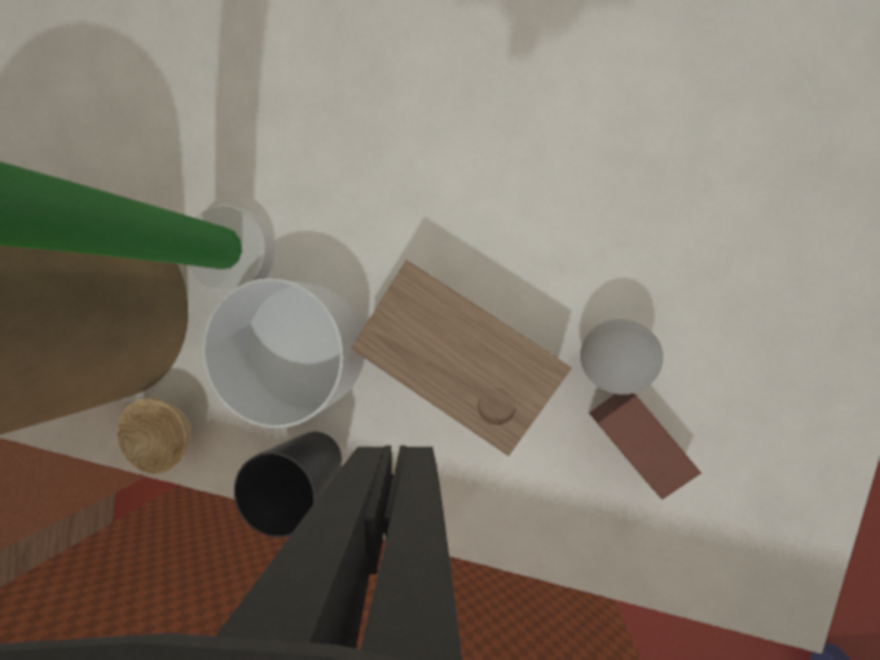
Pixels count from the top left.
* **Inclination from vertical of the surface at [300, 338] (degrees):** 90
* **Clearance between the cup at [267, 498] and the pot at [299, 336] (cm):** 1.7
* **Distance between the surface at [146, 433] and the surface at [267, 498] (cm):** 17.6
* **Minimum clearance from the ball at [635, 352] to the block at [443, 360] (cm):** 1.3
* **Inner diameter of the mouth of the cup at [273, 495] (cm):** 7.3
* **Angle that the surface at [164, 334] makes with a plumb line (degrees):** 3
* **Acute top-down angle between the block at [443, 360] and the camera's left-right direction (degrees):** 33
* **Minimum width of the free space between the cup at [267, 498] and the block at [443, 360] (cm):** 10.3
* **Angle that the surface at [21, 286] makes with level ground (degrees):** 89
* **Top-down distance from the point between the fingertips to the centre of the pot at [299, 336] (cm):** 17.2
